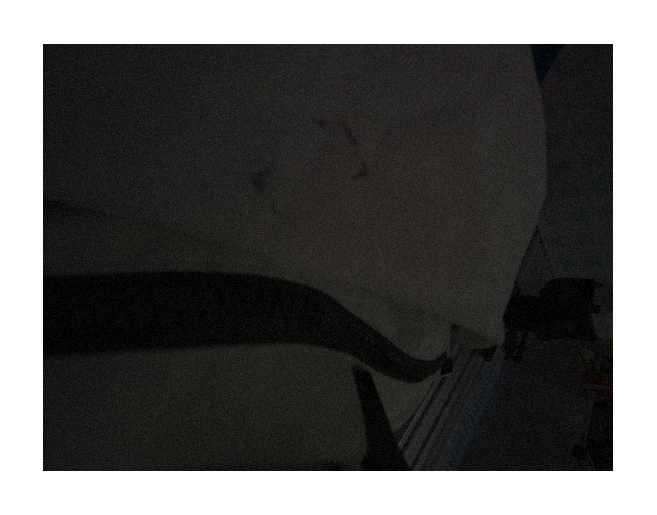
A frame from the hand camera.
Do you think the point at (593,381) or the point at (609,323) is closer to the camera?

The point at (609,323).

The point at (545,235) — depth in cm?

The camera is 59.6 centimeters from the point at (545,235).

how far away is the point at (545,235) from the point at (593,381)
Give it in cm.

It comes to 41.7 centimeters.

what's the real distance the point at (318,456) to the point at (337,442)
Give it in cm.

approx 0.7 centimeters

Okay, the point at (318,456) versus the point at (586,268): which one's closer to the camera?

the point at (318,456)

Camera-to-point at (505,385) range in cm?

Maybe 45.3 centimeters.

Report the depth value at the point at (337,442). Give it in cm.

6.8 centimeters.

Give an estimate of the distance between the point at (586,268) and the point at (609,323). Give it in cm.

Looks like 36.8 centimeters.

